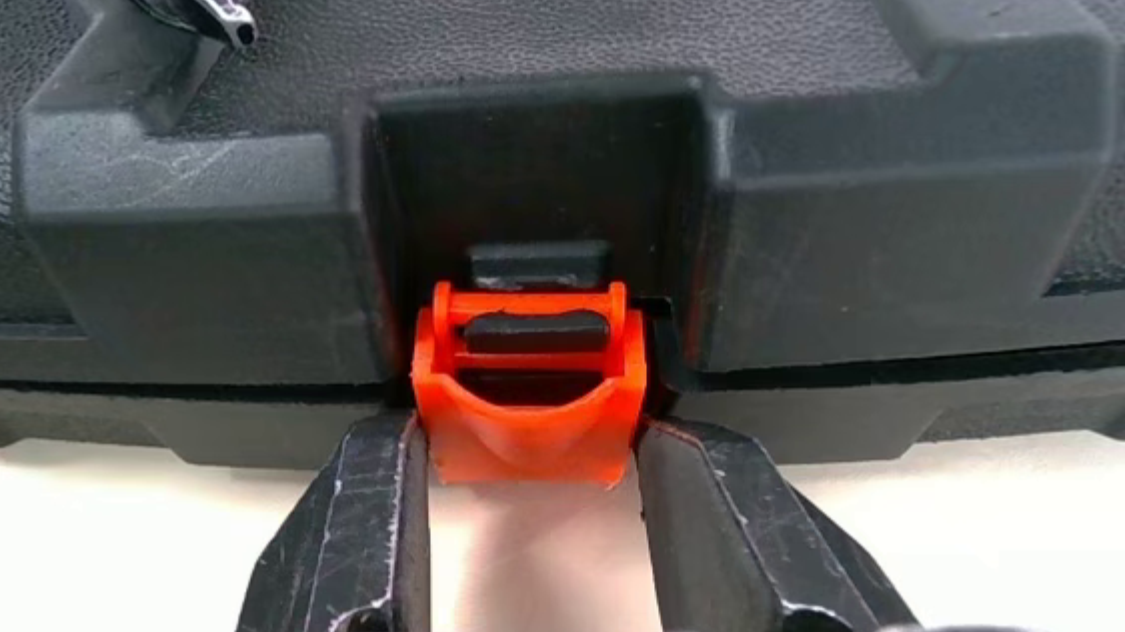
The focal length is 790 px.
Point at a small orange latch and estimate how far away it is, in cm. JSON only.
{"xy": [483, 437], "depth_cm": 9.7}
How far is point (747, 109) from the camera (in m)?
0.07
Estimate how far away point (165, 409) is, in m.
0.11
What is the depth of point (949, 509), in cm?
11.3
